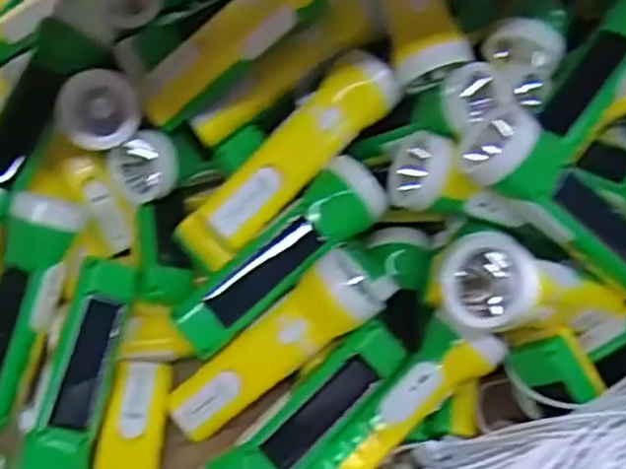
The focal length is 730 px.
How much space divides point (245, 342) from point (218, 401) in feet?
0.145

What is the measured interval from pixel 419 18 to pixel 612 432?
0.299 metres

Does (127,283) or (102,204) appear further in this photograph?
(102,204)

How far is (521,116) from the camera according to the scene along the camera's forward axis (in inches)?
17.74

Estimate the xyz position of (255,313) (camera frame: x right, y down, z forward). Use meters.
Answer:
(-0.039, 0.054, 0.494)

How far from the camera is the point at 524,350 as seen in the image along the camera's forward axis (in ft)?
1.577

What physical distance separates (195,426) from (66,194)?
199mm

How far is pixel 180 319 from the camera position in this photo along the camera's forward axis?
0.486 meters

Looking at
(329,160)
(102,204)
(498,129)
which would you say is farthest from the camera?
(102,204)

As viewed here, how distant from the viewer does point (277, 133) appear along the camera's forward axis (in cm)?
50.3

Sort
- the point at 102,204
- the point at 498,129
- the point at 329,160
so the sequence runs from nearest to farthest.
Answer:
the point at 498,129 < the point at 329,160 < the point at 102,204

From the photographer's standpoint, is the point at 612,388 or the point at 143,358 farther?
the point at 143,358

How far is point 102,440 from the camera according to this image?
0.496 m

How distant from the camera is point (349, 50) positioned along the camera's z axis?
1.747ft

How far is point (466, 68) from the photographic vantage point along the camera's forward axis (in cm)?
49.3

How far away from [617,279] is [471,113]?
14.8 centimetres

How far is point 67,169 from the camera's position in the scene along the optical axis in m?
0.548

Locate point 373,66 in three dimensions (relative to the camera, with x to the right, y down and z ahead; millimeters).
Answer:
(42, -118, 515)

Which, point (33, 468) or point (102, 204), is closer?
point (33, 468)

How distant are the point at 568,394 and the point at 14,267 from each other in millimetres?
370

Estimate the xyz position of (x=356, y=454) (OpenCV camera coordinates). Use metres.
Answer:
(0.029, 0.145, 0.484)

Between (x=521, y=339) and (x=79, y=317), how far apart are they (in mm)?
301

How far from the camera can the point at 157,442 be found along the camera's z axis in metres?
0.507
